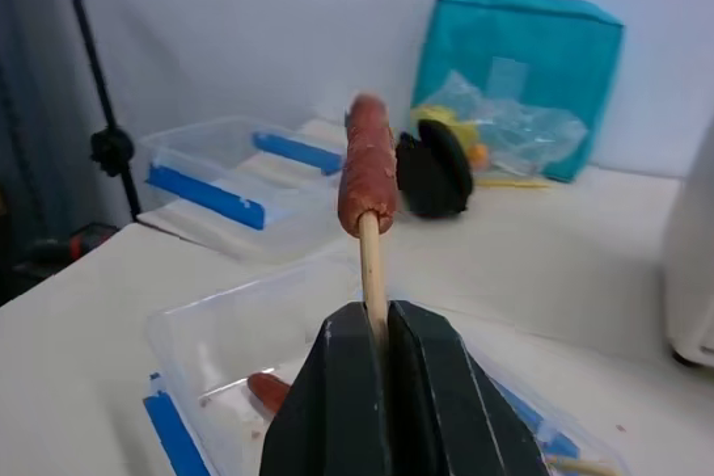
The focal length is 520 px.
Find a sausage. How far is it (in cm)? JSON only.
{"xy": [368, 175], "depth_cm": 12.9}
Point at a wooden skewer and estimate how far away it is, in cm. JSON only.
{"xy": [368, 224], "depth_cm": 11.7}
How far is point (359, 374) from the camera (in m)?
0.069
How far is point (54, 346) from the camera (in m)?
0.334
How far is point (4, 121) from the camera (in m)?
0.925
